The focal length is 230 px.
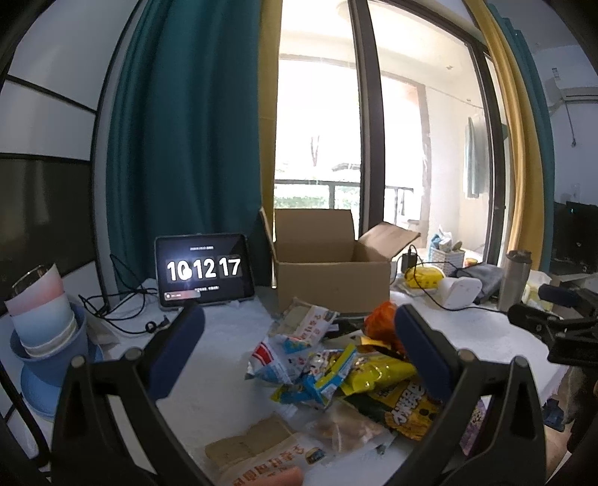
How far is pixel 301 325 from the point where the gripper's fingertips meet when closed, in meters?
0.285

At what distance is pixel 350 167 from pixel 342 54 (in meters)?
0.492

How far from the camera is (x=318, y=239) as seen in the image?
2.403 ft

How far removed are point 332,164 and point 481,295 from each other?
0.653 m

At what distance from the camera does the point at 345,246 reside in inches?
29.19

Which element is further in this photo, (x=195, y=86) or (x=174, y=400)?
(x=195, y=86)

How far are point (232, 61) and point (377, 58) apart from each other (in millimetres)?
568

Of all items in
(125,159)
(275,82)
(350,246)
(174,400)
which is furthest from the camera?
(350,246)

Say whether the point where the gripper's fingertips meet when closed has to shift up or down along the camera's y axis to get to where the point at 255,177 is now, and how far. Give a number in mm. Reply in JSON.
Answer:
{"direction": "up", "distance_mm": 204}

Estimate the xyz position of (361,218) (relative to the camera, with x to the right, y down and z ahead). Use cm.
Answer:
(23.4, -8.8, 80.8)

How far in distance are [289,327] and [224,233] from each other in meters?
0.323

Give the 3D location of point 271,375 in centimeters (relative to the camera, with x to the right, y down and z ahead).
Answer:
(-3.1, 16.2, 24.3)

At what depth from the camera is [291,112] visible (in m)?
0.707

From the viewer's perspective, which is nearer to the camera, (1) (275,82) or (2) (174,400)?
(2) (174,400)

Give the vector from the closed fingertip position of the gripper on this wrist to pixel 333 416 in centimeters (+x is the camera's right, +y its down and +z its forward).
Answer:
(4.2, 16.9, 7.8)

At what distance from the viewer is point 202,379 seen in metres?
0.290

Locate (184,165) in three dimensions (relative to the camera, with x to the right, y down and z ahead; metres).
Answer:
(-0.287, -0.197, 0.511)

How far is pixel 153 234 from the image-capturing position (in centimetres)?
55.3

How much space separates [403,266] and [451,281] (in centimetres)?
23.9

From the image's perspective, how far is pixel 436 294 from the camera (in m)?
0.551

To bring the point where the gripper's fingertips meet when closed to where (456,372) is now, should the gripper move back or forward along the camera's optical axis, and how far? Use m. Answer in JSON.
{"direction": "back", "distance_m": 0.076}

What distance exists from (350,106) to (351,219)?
43.0cm

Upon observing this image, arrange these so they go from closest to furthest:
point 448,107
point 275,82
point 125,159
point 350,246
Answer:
point 125,159
point 275,82
point 350,246
point 448,107

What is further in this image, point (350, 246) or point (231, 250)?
point (350, 246)

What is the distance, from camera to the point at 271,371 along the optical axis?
245mm

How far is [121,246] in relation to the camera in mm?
488

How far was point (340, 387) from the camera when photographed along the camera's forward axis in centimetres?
24.0
